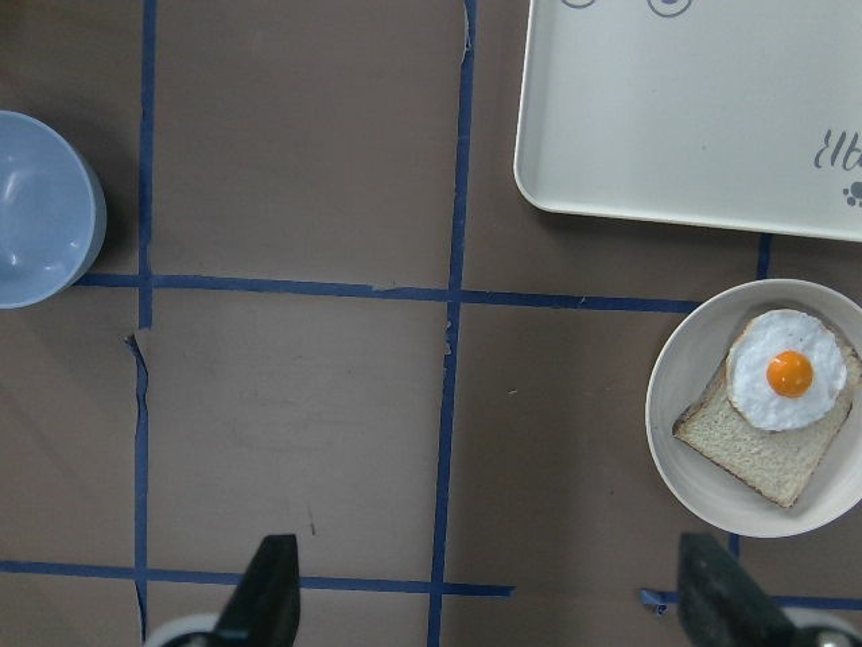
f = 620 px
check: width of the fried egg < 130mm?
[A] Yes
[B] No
[A]
